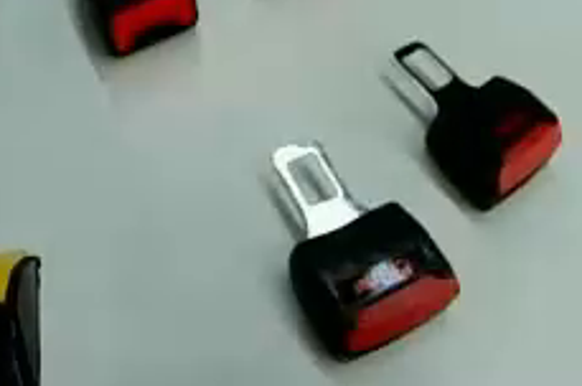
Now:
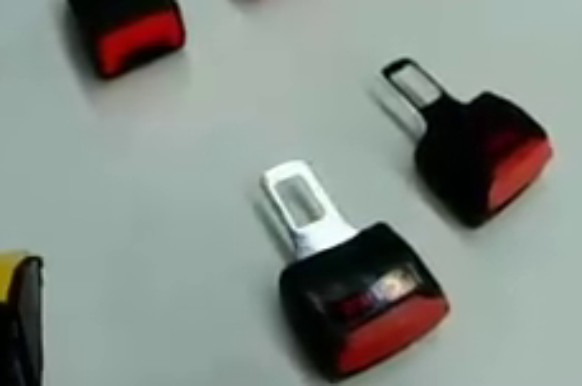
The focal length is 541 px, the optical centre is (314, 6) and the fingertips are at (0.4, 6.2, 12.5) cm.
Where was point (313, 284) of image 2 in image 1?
[324, 263]
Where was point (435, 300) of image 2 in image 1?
[446, 281]
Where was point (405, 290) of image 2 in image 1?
[415, 270]
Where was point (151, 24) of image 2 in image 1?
[163, 3]
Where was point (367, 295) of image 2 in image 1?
[377, 274]
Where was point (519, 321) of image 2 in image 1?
[529, 305]
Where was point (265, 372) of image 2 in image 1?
[272, 353]
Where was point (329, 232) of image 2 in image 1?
[339, 211]
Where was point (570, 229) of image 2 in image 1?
[581, 214]
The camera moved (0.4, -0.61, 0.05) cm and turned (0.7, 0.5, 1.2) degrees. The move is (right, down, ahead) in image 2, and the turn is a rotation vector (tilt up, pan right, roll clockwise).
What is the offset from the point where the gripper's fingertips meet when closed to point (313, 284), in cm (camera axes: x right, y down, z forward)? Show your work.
Same point in image 1: (324, 263)
Lens distortion: too large to triangulate
Depth by eye ≈ 17.4 cm
Right of the camera ≈ 0.0 cm
Down from the camera ≈ 9.9 cm
From the fingertips = (right, down, depth) − fingertips = (0.0, 9.9, 17.4) − (0.4, 6.2, 12.5) = (-0.4, 3.7, 4.9) cm
Is that point where the fingertips would close? no
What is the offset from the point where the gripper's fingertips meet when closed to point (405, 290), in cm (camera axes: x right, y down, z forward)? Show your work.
Same point in image 1: (415, 270)
Lens distortion: too large to triangulate
Depth by eye ≈ 17.2 cm
Right of the camera ≈ 3.2 cm
Down from the camera ≈ 10.1 cm
From the fingertips = (right, down, depth) − fingertips = (3.2, 10.1, 17.2) − (0.4, 6.2, 12.5) = (2.8, 3.9, 4.7) cm
Is that point where the fingertips would close? no
